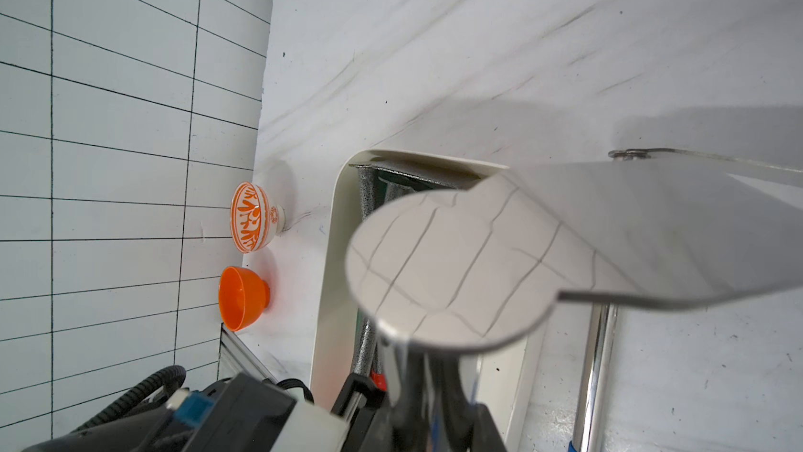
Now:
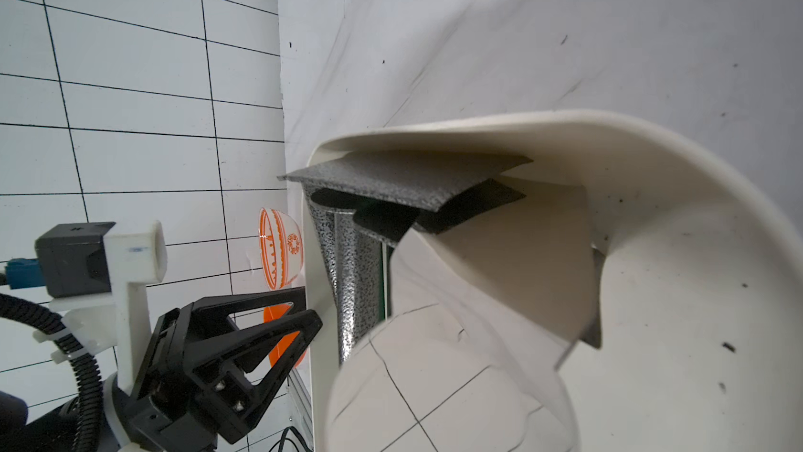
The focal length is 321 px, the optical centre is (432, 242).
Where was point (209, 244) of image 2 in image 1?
[167, 208]
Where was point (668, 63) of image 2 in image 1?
[534, 153]
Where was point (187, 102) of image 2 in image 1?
[169, 75]
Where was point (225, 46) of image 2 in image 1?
[214, 36]
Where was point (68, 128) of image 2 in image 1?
[51, 76]
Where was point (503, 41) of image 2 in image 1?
[469, 120]
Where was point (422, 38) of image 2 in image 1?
[419, 100]
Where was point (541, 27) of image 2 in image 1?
[488, 121]
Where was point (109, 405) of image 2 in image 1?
moved
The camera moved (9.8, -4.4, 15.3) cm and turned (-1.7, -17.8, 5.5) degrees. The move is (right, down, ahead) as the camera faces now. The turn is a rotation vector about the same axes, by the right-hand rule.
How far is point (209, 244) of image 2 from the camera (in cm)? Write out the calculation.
Same point in image 1: (167, 208)
Lens distortion: small
With the camera's turn undone = (167, 208) rotated by (1.7, 17.8, -5.5) degrees = (302, 222)
Parallax in x = 302 - 209 = 93 px
Pixels from centre = 302 - 432 = -130 px
Depth = (focal length * move right - pixels from centre * move ahead) / parallax = (321 * 9.8 - (-130) * 15.3) / 93 = (3145.8 - (-1989)) / 93 = 5134.8 / 93 = 55.2 cm
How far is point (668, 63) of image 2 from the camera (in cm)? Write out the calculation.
Same point in image 1: (534, 153)
Lens distortion: small, but non-square pixels can throw off triangulation
Estimated depth ≈ 11.8 cm
